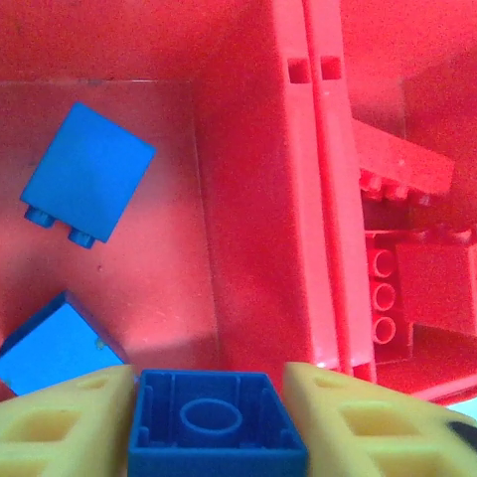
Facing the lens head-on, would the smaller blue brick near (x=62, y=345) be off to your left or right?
right
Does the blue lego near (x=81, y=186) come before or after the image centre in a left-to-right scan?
before
